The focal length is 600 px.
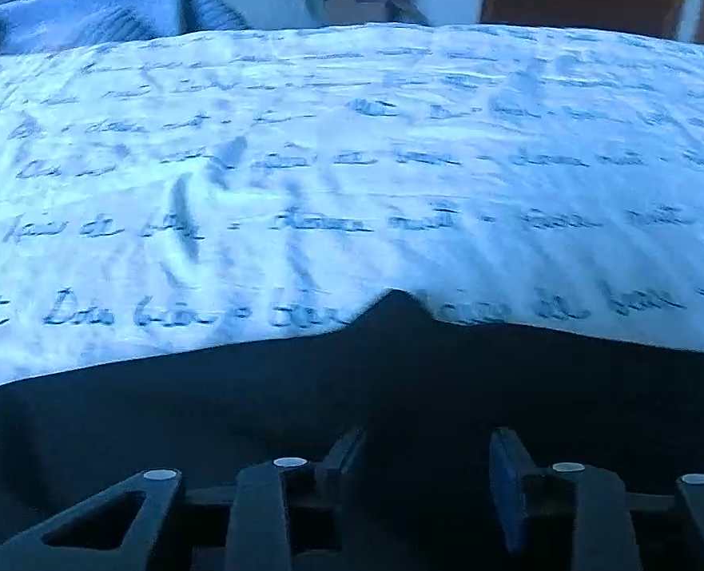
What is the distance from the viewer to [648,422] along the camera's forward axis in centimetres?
18.3

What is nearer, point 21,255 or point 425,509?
point 425,509

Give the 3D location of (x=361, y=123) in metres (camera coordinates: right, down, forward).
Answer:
(0.005, -0.107, 0.383)

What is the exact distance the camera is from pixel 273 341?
0.691 feet

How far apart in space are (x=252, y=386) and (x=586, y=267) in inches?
6.52

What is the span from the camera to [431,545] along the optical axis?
6.01 inches

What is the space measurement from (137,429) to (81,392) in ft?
0.097

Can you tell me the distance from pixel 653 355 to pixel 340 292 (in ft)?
0.427

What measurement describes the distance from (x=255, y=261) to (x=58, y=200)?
142 mm

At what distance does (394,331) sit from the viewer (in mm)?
211

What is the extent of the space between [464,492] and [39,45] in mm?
904

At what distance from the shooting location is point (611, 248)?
10.91 inches

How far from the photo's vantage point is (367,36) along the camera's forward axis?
0.532 meters

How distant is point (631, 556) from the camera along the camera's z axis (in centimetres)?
6.4

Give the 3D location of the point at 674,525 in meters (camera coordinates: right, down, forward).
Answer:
(0.046, 0.035, 0.073)

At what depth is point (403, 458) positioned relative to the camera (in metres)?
0.177

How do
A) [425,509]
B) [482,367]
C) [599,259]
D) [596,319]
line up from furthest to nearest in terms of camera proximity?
[599,259] → [596,319] → [482,367] → [425,509]

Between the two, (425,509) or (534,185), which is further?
(534,185)

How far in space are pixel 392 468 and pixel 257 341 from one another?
69 millimetres

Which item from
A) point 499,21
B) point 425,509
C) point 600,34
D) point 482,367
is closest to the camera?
point 425,509

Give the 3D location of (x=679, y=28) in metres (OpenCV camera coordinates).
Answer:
(1.350, -1.122, 2.086)

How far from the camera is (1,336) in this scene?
0.230 m

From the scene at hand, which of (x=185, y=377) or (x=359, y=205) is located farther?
(x=359, y=205)
